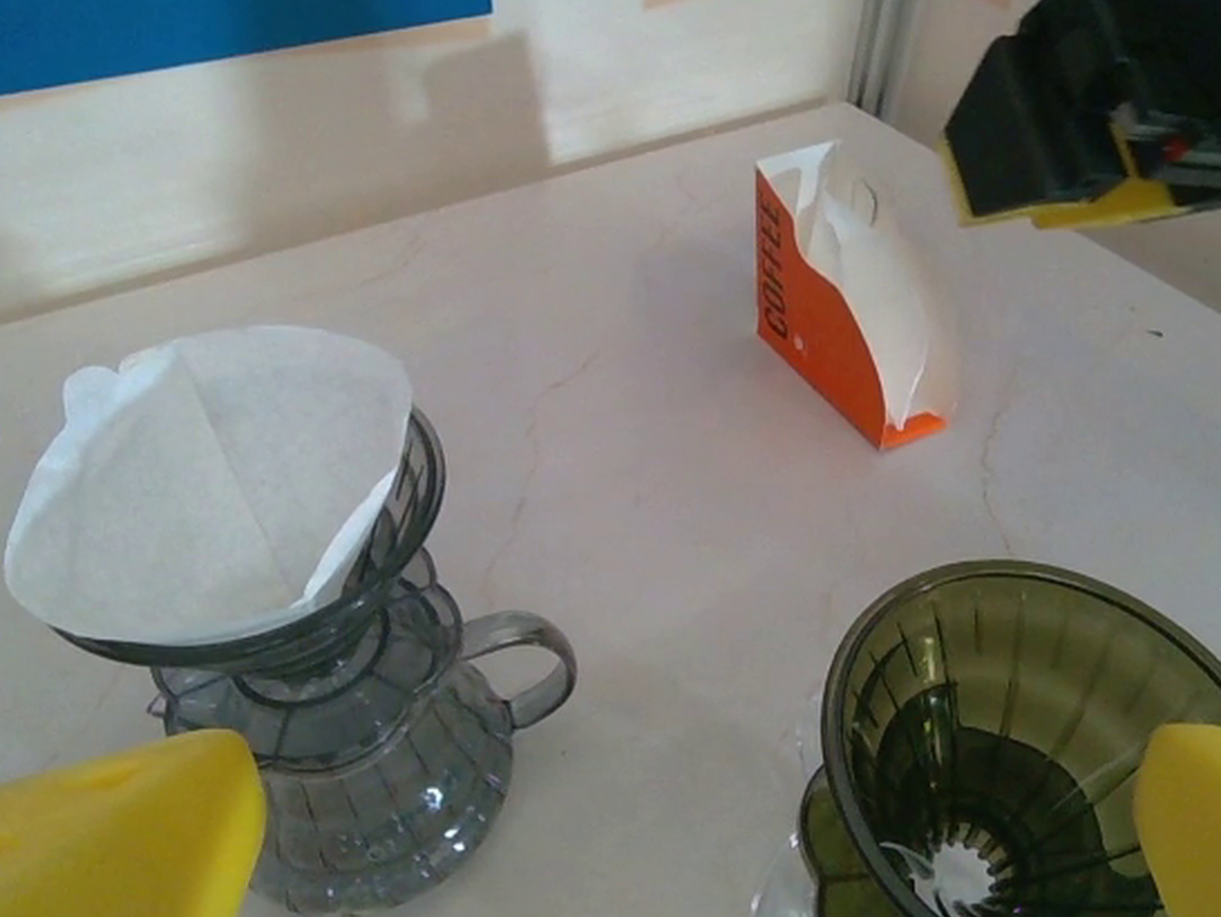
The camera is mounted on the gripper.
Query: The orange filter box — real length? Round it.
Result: 0.18 metres.
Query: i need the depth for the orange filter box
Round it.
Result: 0.47 metres.
